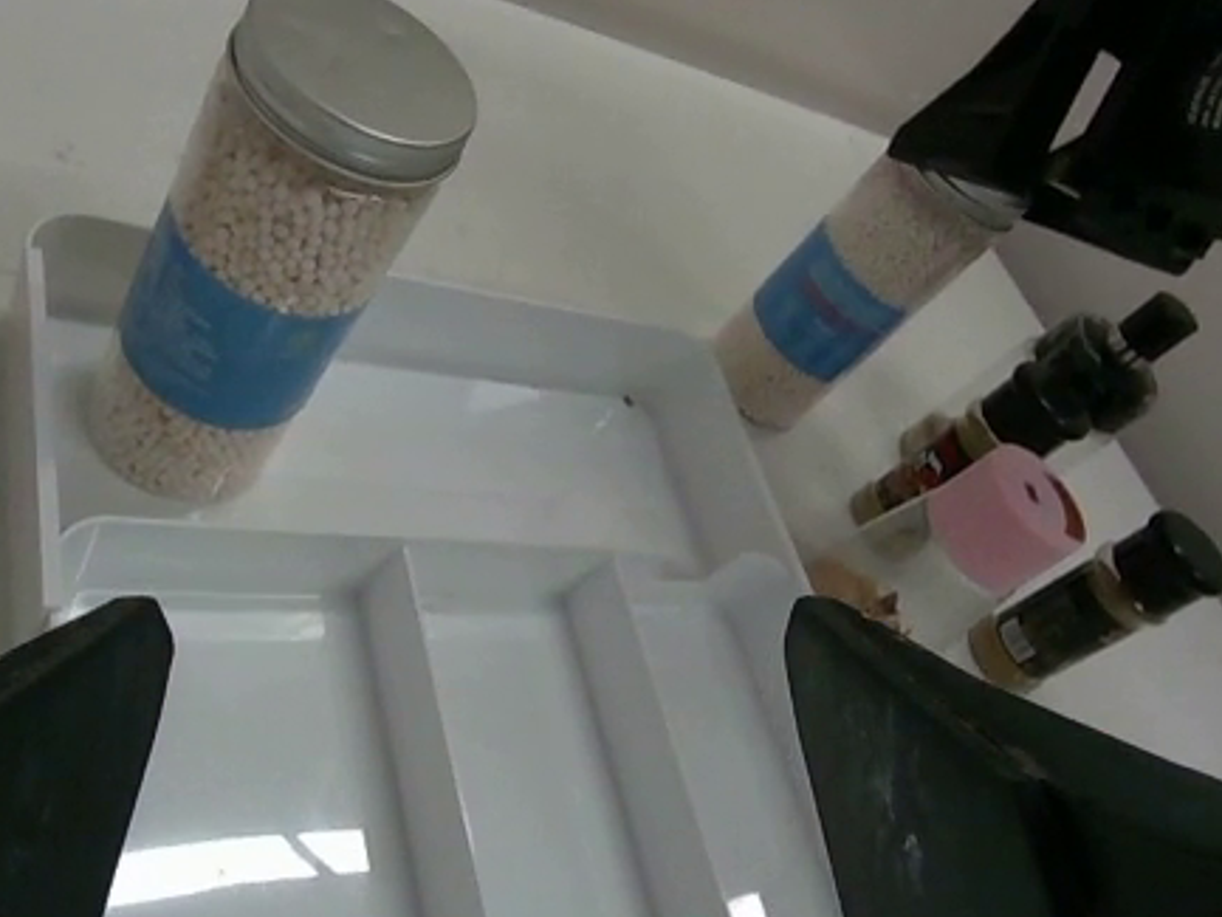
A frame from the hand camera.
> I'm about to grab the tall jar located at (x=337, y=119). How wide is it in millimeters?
53
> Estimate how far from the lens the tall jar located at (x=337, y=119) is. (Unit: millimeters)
235
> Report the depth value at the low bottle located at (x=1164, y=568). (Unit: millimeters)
447
